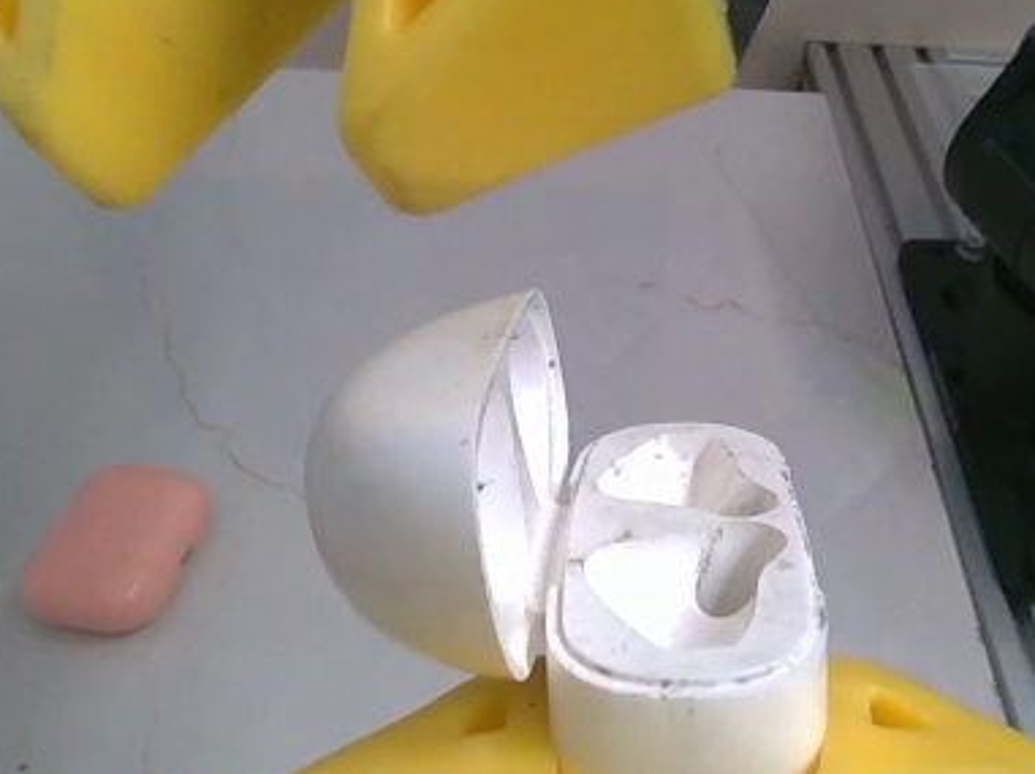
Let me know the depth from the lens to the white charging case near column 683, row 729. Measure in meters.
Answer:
0.068 meters
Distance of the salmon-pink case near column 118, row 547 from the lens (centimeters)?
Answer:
34.4 centimeters
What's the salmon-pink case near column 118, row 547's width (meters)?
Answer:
0.046 meters
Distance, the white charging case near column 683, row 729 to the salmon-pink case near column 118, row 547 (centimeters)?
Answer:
33.4 centimeters
